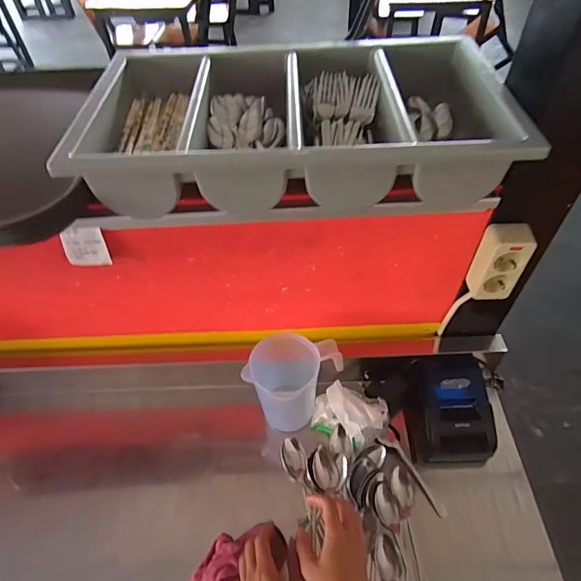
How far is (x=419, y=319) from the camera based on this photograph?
29.68 inches

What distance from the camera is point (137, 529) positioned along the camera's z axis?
681 millimetres

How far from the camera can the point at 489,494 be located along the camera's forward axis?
712 millimetres

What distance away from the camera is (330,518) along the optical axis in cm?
54.2

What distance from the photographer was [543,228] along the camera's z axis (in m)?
0.569

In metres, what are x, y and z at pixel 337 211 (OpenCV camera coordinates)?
(0.055, -0.092, 0.492)

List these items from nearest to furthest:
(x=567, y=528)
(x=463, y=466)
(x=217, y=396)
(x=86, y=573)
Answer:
(x=86, y=573)
(x=463, y=466)
(x=217, y=396)
(x=567, y=528)

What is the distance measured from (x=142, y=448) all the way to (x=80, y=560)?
7.25 inches

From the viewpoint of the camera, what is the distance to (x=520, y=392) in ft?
5.692

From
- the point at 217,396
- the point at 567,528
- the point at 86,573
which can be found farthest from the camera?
the point at 567,528

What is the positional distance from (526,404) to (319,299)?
4.756 feet

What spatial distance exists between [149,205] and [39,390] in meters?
0.587

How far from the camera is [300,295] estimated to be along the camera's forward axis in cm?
68.3

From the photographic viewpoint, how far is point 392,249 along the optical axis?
0.610m

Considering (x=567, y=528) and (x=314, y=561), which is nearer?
(x=314, y=561)

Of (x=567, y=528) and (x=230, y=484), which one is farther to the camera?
(x=567, y=528)

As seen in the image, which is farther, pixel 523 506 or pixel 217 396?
pixel 217 396

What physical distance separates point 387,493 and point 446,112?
1.858 feet

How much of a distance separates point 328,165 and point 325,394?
1.455 feet

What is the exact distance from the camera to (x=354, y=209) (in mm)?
492

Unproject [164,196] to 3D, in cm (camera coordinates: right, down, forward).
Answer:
(-14.3, -10.6, 47.8)

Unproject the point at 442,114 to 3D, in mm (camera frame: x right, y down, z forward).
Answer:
(207, -240, 574)

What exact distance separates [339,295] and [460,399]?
0.894ft
